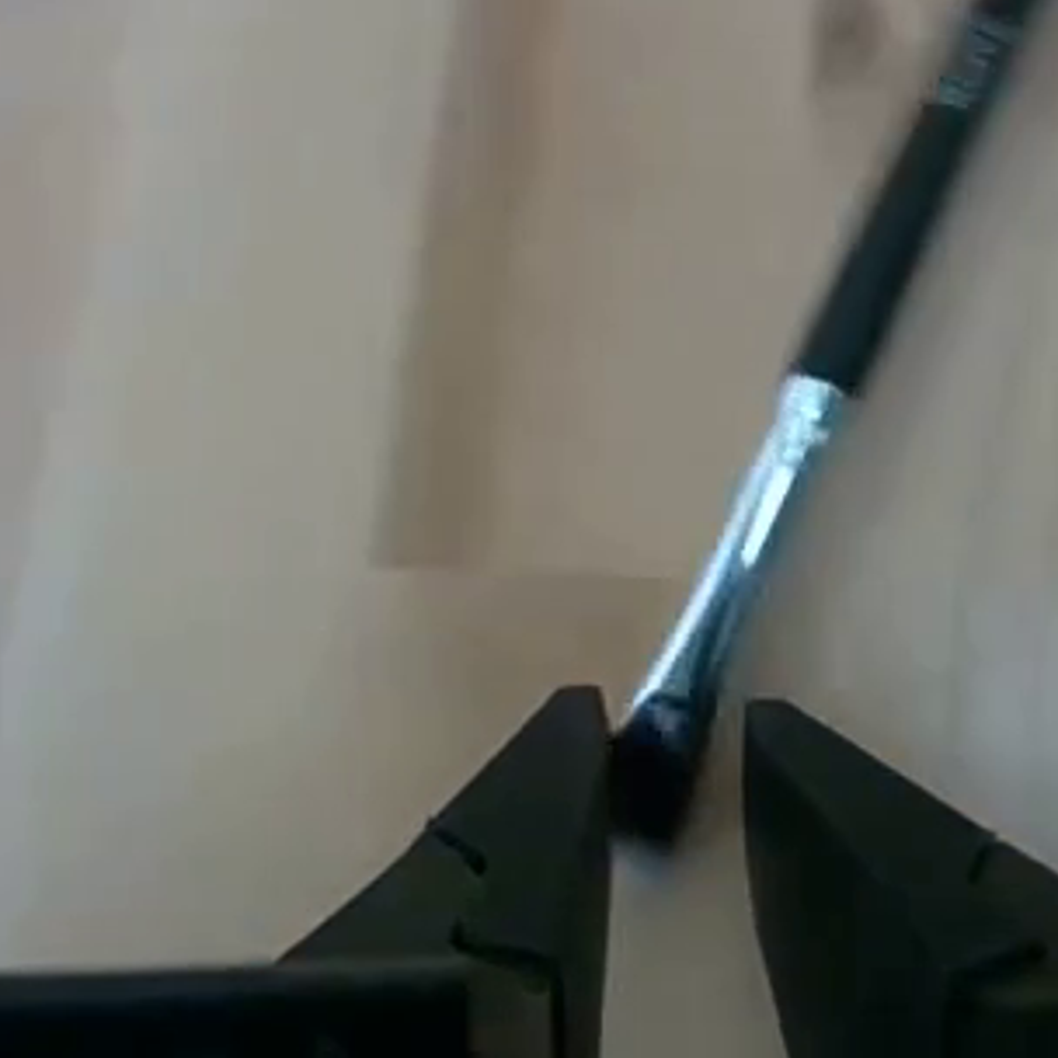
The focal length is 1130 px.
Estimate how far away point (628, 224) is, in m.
0.13
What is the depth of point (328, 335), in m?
0.13
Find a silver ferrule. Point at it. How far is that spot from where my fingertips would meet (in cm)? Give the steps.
Where the fingertips would meet: at (692, 743), depth ~ 11.0 cm
Silver ferrule: at (697, 652), depth ~ 11.6 cm
Forward = object depth - fingertip depth = 11.6 - 11.0 = 0.6 cm
Right of the fingertips ~ 0.1 cm
Down from the fingertips ~ -0.8 cm
Straight-line distance = sqrt(forward**2 + right**2 + down**2) = sqrt(0.6**2 + 0.1**2 + (-0.8)**2) = 1.0 cm
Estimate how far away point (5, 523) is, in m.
0.13
